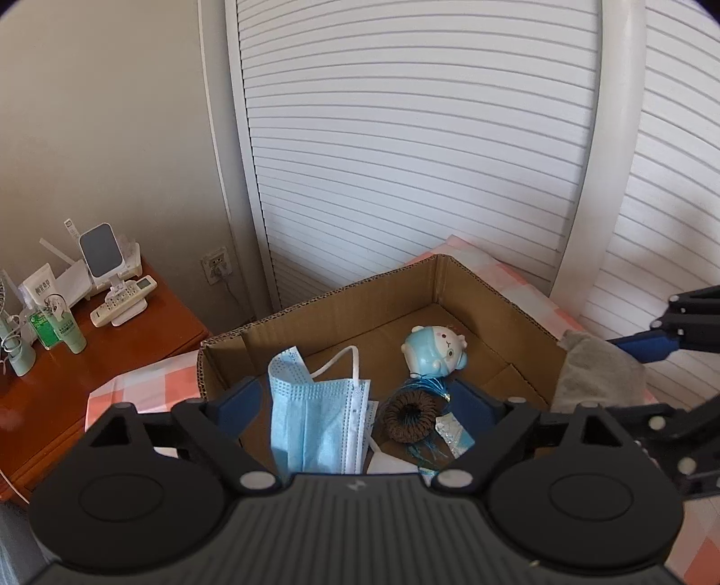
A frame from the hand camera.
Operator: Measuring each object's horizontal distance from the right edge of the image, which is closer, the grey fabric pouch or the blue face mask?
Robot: The grey fabric pouch
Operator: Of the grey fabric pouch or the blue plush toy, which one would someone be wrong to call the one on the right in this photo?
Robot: The blue plush toy
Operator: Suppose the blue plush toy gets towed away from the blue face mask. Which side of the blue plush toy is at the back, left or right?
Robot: Left
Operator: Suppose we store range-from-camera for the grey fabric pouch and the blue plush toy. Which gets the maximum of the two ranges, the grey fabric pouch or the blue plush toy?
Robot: The blue plush toy
